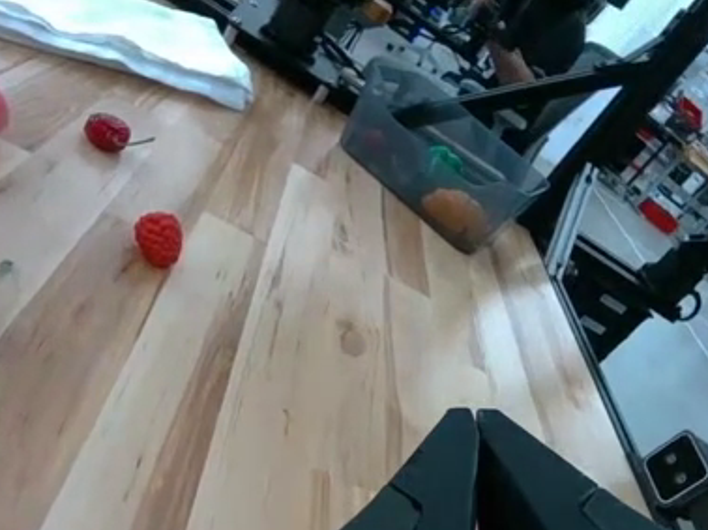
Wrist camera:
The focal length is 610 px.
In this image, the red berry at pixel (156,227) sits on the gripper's left.
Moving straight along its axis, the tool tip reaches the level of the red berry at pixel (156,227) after 8.4 inches.
